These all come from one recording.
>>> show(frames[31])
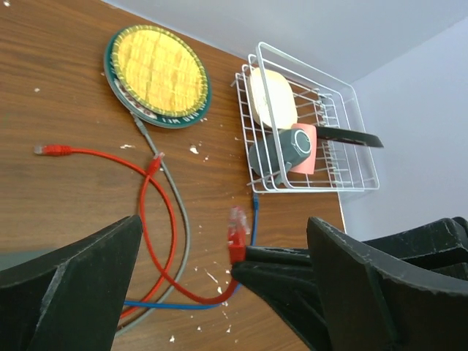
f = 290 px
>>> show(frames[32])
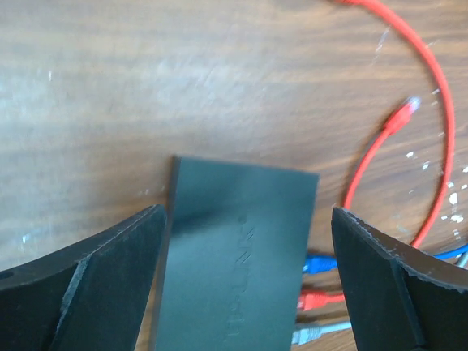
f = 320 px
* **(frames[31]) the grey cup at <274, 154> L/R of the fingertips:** right
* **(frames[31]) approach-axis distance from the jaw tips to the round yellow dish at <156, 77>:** 395mm
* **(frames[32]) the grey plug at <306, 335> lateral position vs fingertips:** right by 42mm
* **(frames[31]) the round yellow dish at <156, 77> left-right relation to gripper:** left
